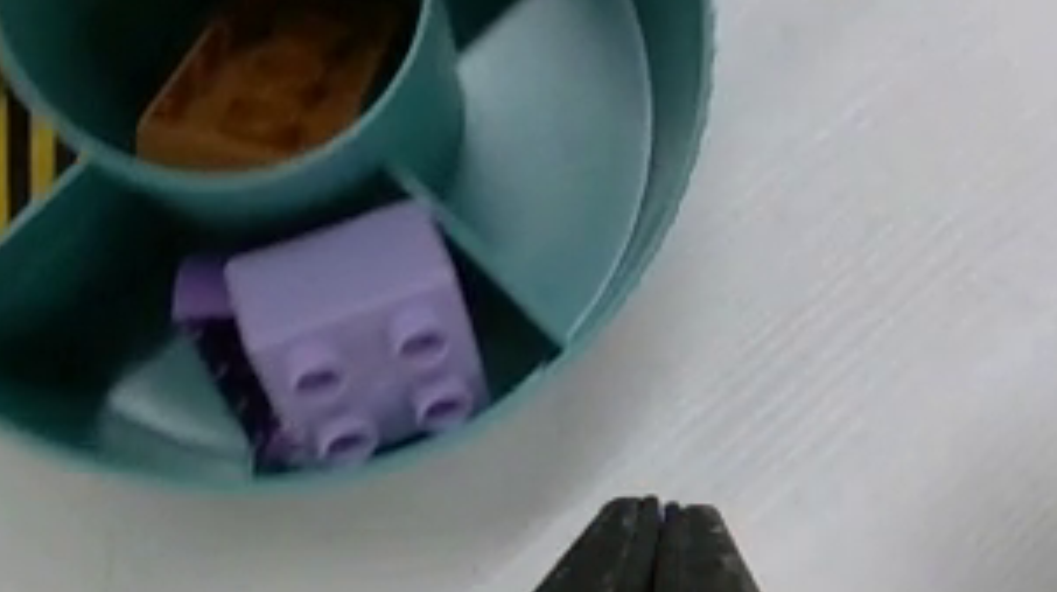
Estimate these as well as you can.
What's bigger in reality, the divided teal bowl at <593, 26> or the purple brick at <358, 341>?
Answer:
The divided teal bowl.
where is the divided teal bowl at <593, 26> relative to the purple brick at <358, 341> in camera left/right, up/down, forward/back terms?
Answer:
0.028 m right; 0.069 m up; 0.085 m forward.
